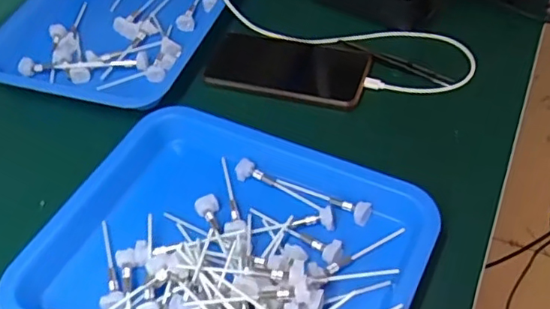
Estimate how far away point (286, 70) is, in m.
0.561
